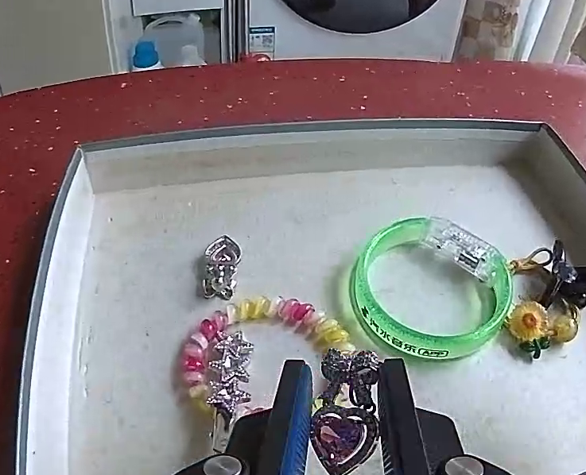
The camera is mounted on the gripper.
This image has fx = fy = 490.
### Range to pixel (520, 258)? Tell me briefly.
Close to 24.4 centimetres.

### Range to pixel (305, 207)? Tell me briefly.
Close to 26.6 centimetres.

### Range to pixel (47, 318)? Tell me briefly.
Close to 18.8 centimetres.

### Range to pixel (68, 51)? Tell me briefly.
Close to 81.0 centimetres.

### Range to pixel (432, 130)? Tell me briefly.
Close to 27.8 centimetres.

